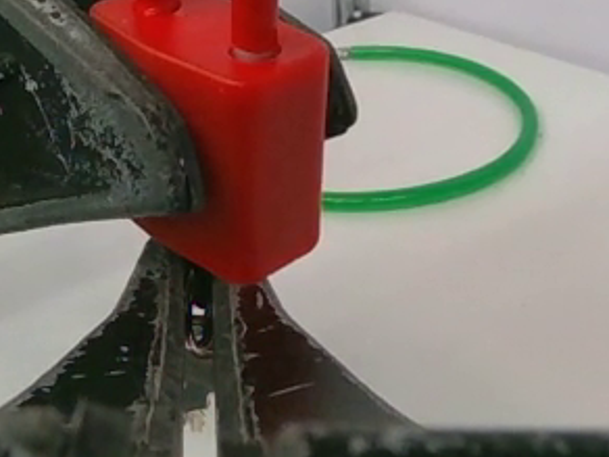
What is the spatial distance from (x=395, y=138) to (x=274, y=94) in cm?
60.1

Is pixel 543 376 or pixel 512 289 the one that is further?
pixel 512 289

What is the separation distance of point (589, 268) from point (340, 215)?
0.157 metres

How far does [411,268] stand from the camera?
21.50 inches

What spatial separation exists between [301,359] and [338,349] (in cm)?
39.5

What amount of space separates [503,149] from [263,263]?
576mm

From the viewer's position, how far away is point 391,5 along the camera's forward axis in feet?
3.210

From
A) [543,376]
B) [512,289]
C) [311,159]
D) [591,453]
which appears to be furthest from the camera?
[512,289]

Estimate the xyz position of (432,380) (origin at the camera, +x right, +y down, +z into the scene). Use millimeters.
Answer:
(61, 74, 462)

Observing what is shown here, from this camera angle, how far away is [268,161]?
0.355 feet

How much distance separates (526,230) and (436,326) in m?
0.113

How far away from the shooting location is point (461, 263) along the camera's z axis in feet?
1.801

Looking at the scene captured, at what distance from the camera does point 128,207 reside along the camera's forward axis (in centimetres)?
11.8

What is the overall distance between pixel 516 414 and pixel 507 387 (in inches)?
0.70

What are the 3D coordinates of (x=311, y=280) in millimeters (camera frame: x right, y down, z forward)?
(2, 30, 543)

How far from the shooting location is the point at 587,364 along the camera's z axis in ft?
1.532

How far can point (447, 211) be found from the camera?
600 mm

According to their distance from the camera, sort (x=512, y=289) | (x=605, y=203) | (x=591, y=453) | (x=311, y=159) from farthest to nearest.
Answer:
(x=605, y=203) > (x=512, y=289) > (x=311, y=159) > (x=591, y=453)

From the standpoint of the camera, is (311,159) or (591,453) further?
(311,159)

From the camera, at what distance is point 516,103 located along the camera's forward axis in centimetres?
72.8

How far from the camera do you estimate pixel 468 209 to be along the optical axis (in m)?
0.598

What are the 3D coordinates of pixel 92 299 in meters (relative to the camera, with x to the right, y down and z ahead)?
(-0.128, 0.042, 0.536)

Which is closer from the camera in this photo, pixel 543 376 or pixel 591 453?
pixel 591 453
